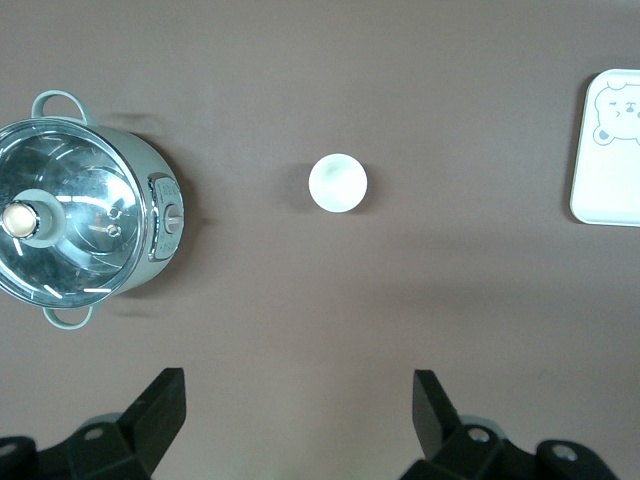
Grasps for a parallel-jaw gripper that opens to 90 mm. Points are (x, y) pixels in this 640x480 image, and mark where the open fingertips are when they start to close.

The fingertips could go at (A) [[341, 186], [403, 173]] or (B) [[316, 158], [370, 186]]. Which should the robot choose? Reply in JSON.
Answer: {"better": "B", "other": "finger_hits_object"}

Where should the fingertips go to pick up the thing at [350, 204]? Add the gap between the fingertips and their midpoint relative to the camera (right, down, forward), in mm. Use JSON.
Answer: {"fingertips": [[313, 203], [363, 162]], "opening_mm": 90, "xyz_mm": [21, -86, 548]}

